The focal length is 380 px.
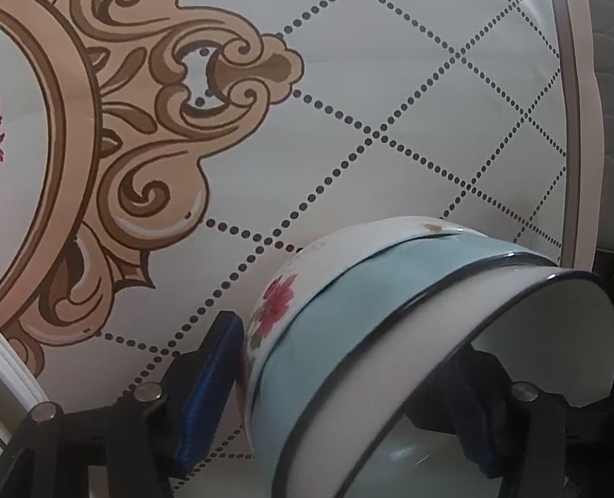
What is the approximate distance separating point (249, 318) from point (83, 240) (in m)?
0.07

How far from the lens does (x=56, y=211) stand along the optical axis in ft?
0.38

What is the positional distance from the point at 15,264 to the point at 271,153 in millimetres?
111

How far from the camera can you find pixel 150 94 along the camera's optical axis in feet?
0.38

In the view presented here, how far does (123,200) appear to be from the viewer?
0.12 m

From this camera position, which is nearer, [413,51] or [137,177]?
[137,177]

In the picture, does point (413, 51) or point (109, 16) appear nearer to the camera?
point (109, 16)

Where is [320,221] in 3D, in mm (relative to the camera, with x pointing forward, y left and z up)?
(155, -6, 11)

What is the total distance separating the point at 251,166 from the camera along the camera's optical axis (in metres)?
0.14

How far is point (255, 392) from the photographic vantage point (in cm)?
10.6

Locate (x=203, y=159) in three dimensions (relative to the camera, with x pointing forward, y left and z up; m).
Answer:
(0.131, 0.038, 0.032)

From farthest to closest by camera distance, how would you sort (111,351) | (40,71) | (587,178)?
1. (587,178)
2. (111,351)
3. (40,71)

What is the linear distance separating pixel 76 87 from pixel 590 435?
18.1cm

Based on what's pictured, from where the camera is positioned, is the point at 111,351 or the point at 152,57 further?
the point at 111,351

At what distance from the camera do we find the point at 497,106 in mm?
174

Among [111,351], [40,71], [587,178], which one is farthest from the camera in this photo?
[587,178]

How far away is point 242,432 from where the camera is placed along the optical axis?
0.17 meters

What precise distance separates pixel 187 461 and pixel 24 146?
115 millimetres

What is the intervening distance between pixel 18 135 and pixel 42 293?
60mm

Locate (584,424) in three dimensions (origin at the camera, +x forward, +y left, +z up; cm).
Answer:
(6.3, -6.3, -4.3)

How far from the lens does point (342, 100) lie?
0.470 ft

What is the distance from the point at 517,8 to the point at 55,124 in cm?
23.8

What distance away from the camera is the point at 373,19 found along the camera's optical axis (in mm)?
136
